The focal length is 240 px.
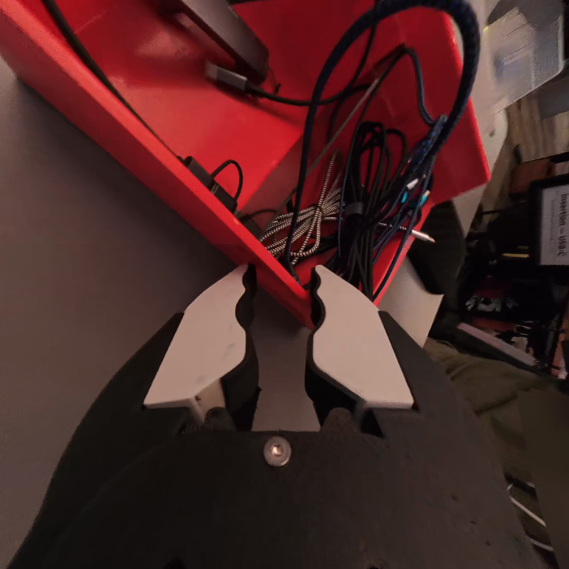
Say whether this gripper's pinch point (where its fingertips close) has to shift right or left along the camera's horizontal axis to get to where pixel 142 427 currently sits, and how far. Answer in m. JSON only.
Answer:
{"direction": "left", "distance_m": 0.034}

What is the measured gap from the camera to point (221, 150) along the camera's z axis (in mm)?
188

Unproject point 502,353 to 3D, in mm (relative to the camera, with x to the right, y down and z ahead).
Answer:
(585, 186, 640)

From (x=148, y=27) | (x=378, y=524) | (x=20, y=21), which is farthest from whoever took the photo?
(x=148, y=27)

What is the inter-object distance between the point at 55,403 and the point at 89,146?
0.16 meters

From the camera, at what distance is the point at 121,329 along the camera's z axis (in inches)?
6.36

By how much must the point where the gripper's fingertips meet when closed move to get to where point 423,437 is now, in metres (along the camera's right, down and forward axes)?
(0.033, 0.045, -0.088)

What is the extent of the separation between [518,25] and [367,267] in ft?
1.35

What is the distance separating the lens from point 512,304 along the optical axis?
178.8cm

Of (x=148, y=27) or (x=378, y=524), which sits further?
(x=148, y=27)

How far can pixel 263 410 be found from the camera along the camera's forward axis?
0.761 ft

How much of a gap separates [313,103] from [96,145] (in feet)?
0.44

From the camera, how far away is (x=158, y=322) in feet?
0.57

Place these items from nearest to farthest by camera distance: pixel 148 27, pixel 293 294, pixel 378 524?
pixel 378 524 < pixel 293 294 < pixel 148 27

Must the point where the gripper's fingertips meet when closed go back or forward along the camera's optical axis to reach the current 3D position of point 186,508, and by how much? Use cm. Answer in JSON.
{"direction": "back", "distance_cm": 10.1}

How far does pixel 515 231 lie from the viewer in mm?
1437

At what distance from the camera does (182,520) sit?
1.62 inches

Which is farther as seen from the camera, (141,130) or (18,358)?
(18,358)

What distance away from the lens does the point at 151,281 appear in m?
0.17

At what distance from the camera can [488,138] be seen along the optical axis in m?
0.48

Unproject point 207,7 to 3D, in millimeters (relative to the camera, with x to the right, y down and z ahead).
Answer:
(-49, -175, 151)

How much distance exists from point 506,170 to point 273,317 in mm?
3463

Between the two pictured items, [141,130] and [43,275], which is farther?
[43,275]

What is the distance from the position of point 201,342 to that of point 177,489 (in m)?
0.04

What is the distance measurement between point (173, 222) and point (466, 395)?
0.48 m

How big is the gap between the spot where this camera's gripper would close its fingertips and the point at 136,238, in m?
0.10

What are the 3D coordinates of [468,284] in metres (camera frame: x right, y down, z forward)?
(1.527, -0.001, 1.979)
